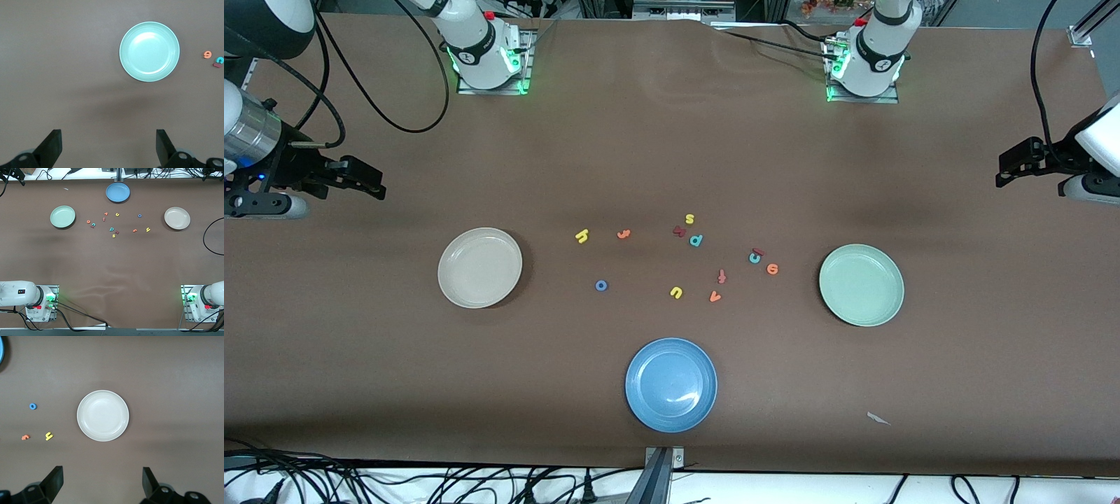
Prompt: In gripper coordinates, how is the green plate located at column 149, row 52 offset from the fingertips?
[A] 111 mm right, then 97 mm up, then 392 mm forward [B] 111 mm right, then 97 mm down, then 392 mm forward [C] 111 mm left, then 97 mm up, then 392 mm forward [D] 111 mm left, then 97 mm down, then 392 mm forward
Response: [A] 111 mm right, then 97 mm up, then 392 mm forward

